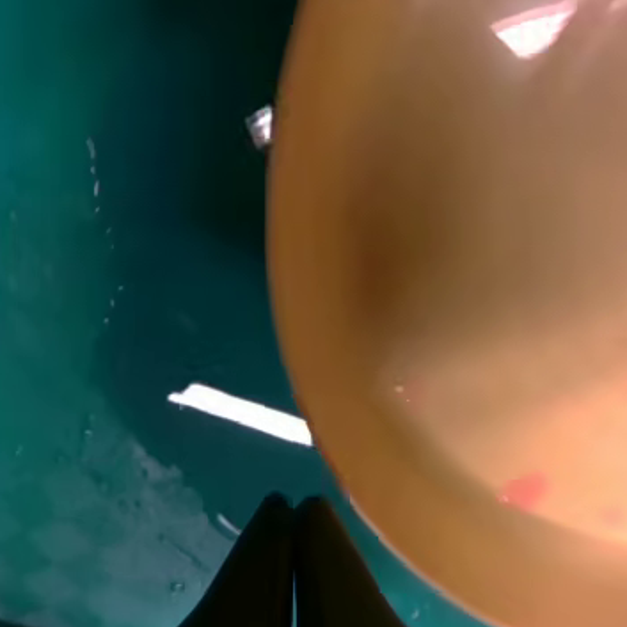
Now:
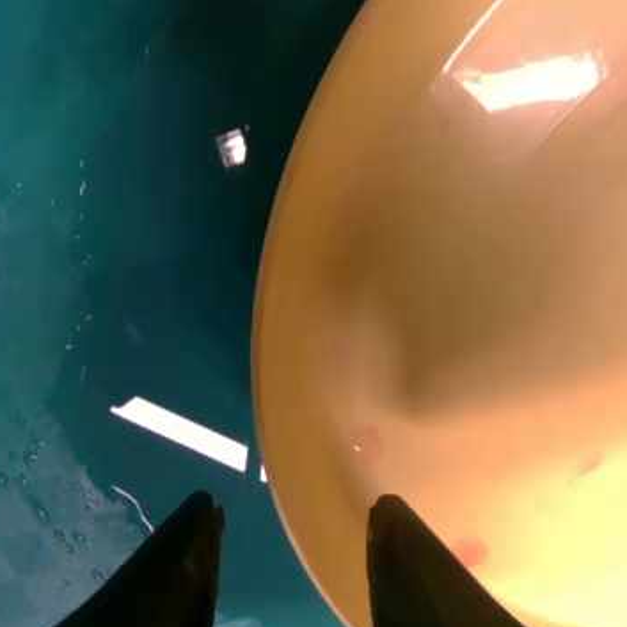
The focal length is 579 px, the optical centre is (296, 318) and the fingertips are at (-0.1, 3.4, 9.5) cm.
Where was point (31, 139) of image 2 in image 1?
[37, 127]
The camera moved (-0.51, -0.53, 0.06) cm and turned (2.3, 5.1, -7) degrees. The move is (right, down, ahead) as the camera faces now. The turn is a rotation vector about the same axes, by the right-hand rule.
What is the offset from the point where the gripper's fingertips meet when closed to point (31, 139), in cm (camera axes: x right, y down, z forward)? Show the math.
Match in image 1: (37, 127)
Lens distortion: small
Corrected for the turn = (37, 127) rotated by (-2.3, -5.1, 7) degrees = (2, 111)
Shift in x = 2 − 31 = -29 px
Pixels from centre = 2 − 296 = -294 px
Depth = (focal length × move right − pixels from centre × move ahead) ÷ shift = (579 × (-0.51) − (-294) × 0.06) ÷ (-29) = (-295.29 − (-17.64)) ÷ (-29) = -277.65 ÷ (-29) = 9.6 cm
Right of the camera = (x − centre x) × depth ÷ focal length = (31 − 296) × 9.6 ÷ 579 = -4.4 cm
Down from the camera = (y − centre y) × depth ÷ focal length = (139 − 318) × 9.6 ÷ 579 = -3.0 cm
From the fingertips = (right, down, depth) − fingertips = (-4.4, -3.0, 9.6) − (-0.1, 3.4, 9.5) = (-4.3, -6.4, 0.1) cm
Would closing now pinch that exact spot? no
